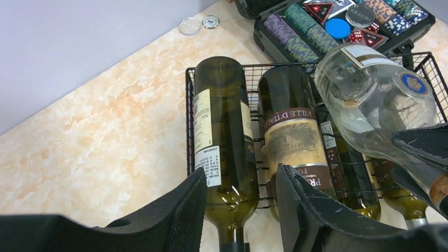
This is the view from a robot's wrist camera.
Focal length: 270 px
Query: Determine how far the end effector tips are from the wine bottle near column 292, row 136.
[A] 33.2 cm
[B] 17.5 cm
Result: [B] 17.5 cm
